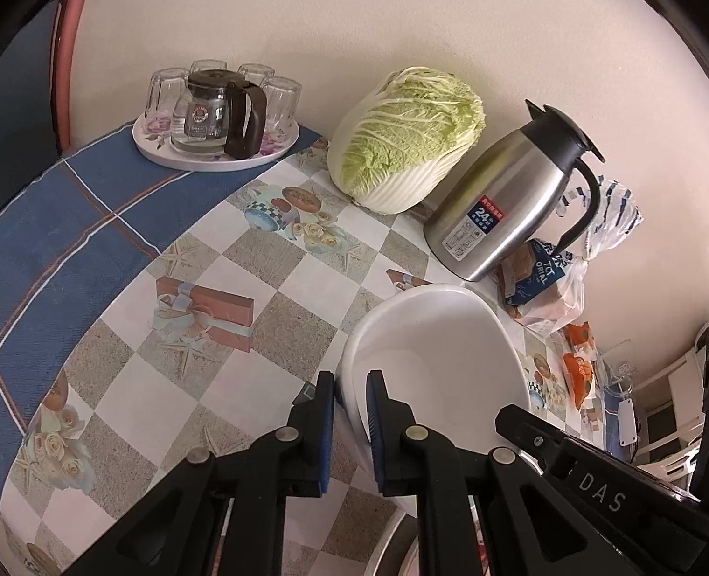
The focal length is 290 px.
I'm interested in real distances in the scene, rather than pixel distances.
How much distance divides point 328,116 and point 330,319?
37.6cm

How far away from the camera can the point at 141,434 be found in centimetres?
14.0

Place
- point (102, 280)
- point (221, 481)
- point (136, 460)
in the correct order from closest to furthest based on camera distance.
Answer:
point (221, 481) → point (136, 460) → point (102, 280)

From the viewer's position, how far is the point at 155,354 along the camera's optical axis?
0.579ft

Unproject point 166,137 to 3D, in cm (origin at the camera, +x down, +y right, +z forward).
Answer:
(-23.0, -27.6, 31.5)

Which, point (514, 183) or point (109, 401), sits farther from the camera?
point (514, 183)

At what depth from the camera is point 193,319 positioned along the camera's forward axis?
8.14 inches

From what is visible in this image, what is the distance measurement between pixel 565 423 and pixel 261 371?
1.485ft

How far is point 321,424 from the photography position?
82mm

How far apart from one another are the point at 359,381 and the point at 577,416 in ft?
1.514

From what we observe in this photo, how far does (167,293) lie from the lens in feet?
0.678

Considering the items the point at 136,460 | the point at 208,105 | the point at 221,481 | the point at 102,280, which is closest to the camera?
the point at 221,481

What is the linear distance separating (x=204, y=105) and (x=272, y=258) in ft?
0.731

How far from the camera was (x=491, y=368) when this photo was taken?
0.149m

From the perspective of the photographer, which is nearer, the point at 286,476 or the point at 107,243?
the point at 286,476

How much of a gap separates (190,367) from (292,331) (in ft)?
0.304

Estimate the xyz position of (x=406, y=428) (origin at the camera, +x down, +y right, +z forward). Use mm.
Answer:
(41, 16, 76)

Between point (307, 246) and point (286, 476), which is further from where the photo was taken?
point (307, 246)

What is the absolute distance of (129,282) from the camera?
19.4 cm

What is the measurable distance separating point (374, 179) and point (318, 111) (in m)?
0.238

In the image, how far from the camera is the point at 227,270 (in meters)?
0.245

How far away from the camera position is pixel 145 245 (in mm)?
219

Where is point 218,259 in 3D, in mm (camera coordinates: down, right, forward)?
(-29, -127, 248)
